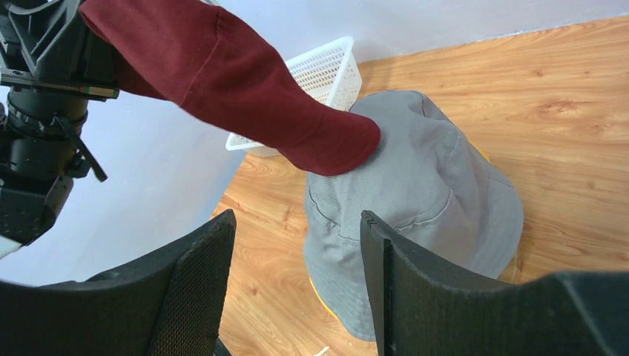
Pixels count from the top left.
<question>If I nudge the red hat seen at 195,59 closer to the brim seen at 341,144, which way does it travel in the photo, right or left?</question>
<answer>right</answer>
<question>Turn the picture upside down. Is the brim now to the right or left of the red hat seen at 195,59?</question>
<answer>left</answer>
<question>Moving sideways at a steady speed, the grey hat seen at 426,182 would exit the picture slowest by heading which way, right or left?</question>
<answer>left</answer>
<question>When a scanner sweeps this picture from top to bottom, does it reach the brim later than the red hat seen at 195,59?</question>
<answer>yes</answer>
